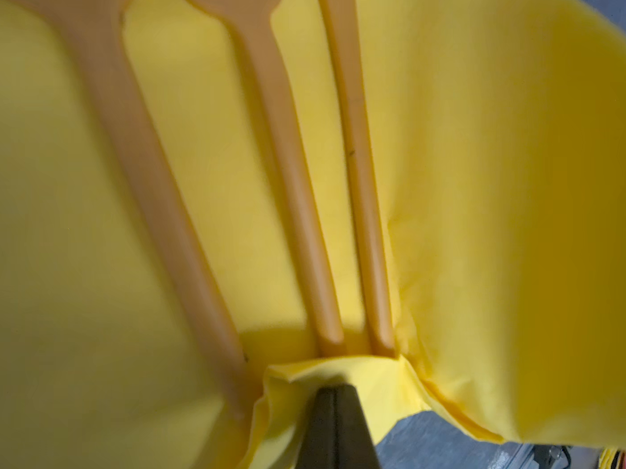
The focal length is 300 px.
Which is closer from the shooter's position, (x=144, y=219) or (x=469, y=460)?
(x=144, y=219)

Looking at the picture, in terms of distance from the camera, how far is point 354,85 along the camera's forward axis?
0.078m

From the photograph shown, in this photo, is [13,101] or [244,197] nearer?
[13,101]

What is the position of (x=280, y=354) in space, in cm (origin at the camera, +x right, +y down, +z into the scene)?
(-0.9, 3.1, 8.5)

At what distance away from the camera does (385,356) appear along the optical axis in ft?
0.325

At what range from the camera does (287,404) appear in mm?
80

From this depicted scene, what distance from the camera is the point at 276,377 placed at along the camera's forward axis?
7.8 centimetres

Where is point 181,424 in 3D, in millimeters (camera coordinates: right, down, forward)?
(-32, 44, 76)

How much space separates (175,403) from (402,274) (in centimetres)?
7.3

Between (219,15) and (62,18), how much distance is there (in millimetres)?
25

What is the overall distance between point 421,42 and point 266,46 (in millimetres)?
42

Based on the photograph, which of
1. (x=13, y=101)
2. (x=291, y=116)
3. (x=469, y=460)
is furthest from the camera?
(x=469, y=460)

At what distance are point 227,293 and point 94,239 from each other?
0.093 ft

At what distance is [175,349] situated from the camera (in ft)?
0.234

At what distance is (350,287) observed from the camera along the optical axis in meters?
0.094

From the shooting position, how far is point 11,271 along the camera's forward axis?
0.180ft

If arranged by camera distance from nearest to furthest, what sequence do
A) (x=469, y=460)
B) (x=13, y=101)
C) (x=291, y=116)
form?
(x=13, y=101) → (x=291, y=116) → (x=469, y=460)

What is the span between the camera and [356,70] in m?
0.078

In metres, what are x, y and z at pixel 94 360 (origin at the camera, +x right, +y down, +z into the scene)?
(-0.044, 0.024, 0.064)

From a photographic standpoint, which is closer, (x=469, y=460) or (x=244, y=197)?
(x=244, y=197)

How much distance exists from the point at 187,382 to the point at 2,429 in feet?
0.102

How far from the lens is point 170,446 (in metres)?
0.076
